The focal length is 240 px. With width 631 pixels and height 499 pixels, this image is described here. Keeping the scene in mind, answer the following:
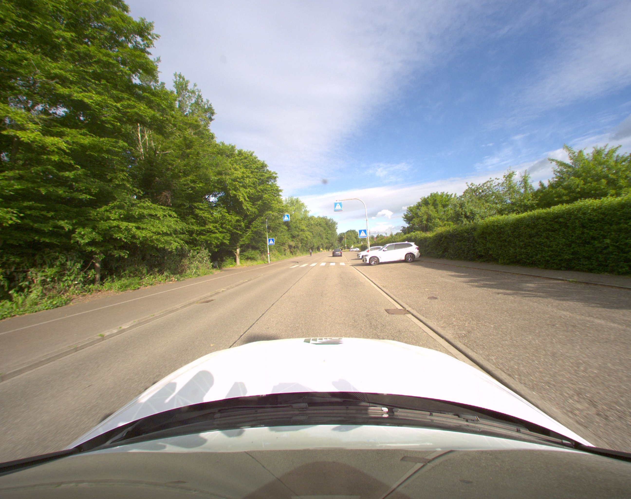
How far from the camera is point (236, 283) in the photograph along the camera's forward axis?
13030 millimetres

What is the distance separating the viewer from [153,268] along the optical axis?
14426 mm

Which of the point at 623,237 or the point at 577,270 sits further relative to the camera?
the point at 577,270

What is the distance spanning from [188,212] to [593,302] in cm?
2072

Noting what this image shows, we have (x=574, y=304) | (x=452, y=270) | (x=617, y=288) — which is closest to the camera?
(x=574, y=304)

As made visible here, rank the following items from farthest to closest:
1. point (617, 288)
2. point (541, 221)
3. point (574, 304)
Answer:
point (541, 221) → point (617, 288) → point (574, 304)

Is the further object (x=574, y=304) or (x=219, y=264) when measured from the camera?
(x=219, y=264)

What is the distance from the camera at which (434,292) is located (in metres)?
7.57

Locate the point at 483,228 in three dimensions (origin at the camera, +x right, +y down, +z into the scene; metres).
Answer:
(9.13, -1.08, 13.21)

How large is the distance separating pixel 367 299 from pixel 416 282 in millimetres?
3599

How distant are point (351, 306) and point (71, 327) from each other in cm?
699

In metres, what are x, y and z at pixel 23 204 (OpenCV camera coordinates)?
(-9.28, -1.36, 7.40)

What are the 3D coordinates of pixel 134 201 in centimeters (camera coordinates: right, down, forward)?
(-806, -200, 1026)

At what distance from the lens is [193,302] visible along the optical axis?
8528 millimetres

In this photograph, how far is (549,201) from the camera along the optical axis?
12.6 meters

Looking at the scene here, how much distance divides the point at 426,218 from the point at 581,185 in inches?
735

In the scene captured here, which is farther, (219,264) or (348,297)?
(219,264)

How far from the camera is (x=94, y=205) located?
34.2ft

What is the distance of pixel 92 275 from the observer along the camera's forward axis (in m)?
9.91

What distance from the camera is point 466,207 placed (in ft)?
81.2

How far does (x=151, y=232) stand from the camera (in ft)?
34.3

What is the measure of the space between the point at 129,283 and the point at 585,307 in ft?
51.4

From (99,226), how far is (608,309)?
14.4m
